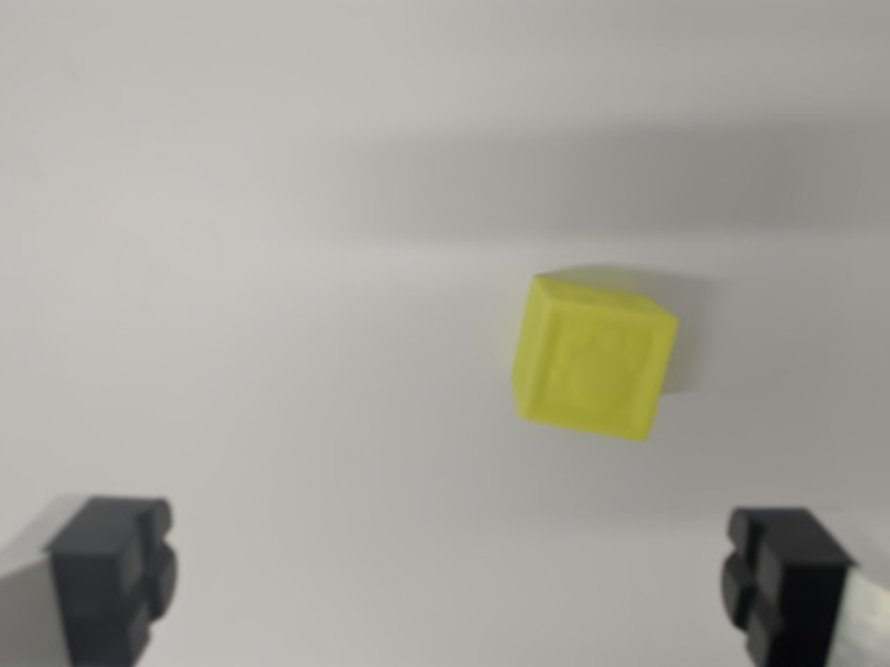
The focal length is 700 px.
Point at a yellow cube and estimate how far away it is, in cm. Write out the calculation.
Location: (594, 346)
Opposite edges: (578, 429), (607, 291)
Size in pixels = √((607 - 578)² + (429 - 291)²) = 141 px
Actual size ≈ 6.2 cm
Depth = focal length · actual size / size in pixels = 700 · 6.2 / 141 = 30.8 cm
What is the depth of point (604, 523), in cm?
36.8
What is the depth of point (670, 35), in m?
0.31
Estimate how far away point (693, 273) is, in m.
0.33
